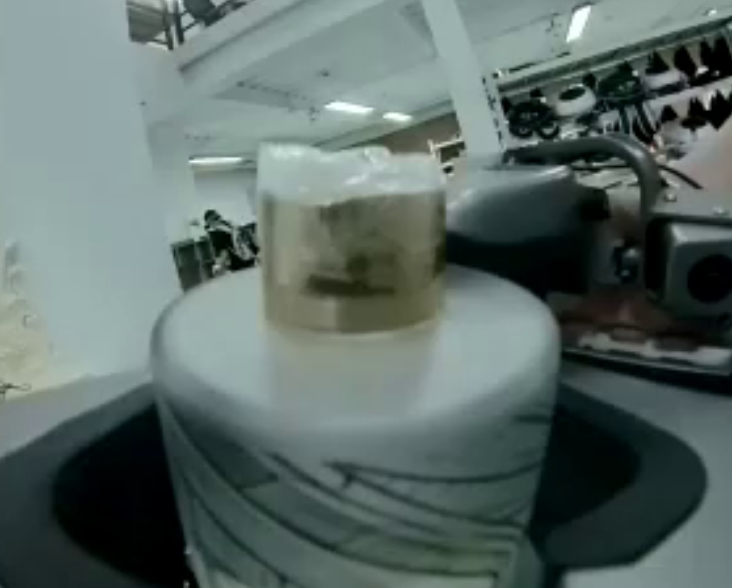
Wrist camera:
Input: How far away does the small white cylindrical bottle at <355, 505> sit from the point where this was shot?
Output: Looks like 7.0 centimeters.
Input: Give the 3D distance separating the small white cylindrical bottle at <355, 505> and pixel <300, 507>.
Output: I get 1.0 centimeters.
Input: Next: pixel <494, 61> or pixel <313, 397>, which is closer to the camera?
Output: Pixel <313, 397> is closer to the camera.
